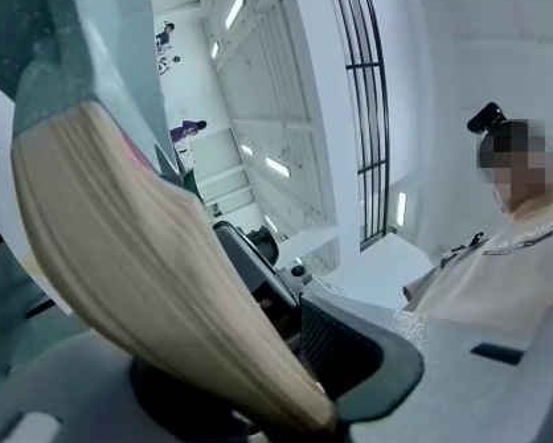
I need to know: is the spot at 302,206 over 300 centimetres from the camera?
Yes

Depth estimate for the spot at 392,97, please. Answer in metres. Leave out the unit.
2.471

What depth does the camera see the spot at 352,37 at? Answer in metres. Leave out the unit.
1.816

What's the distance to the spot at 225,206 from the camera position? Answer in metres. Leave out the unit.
5.833

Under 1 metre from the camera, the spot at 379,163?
No

